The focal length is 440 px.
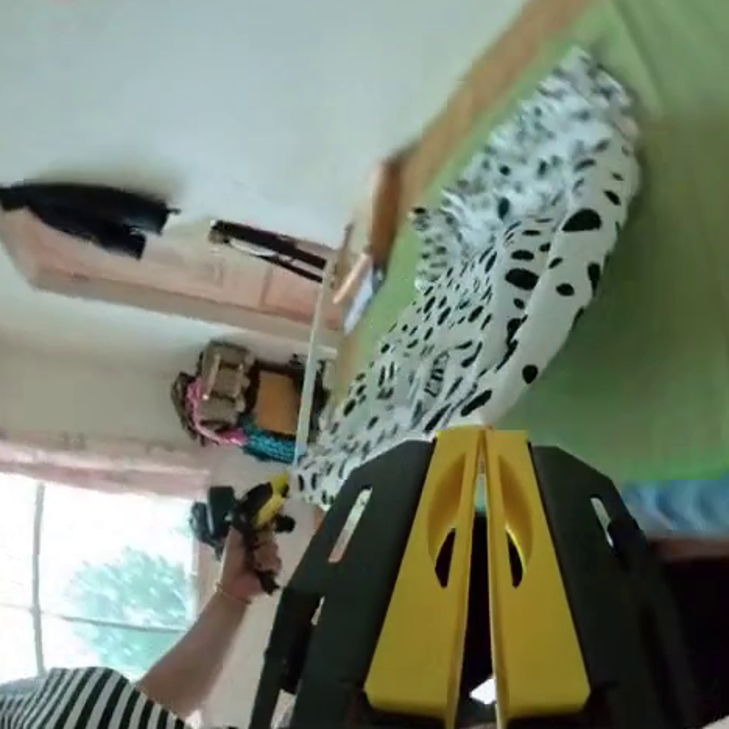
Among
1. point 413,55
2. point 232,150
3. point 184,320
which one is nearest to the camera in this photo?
point 413,55

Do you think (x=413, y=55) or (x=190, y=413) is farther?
(x=190, y=413)

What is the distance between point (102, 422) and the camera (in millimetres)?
2970

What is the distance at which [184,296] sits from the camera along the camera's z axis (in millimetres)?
2480

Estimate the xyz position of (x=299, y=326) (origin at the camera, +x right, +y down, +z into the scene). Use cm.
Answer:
(-40.4, -23.9, 275.1)

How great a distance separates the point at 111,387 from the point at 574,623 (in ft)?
11.657

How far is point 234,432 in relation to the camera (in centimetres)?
279.4

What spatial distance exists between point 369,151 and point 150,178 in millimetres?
794

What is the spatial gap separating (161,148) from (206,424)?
1.749 m

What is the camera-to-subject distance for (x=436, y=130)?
111.2 cm

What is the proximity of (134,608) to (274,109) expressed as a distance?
139.80 inches

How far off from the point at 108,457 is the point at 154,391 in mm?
582

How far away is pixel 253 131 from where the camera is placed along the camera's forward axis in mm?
1265

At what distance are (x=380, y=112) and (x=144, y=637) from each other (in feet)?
12.585

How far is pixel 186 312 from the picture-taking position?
248.1cm

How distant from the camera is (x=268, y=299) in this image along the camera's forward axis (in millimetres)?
2496

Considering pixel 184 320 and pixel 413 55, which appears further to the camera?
pixel 184 320

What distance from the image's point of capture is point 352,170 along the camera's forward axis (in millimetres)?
1379

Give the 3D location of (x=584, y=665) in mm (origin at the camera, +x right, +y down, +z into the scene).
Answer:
(32, 46, 50)

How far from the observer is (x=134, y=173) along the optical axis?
1433 mm

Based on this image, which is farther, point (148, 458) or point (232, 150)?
point (148, 458)

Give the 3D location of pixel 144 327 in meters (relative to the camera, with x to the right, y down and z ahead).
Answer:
(-1.372, -0.260, 2.619)

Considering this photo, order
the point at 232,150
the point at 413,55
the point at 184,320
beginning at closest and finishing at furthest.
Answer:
the point at 413,55, the point at 232,150, the point at 184,320
